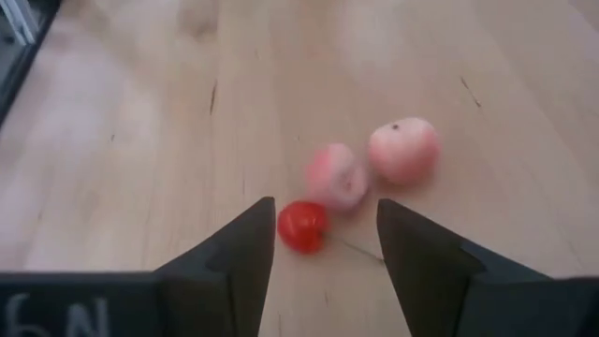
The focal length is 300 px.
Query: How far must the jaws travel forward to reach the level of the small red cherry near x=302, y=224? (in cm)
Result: 2.9
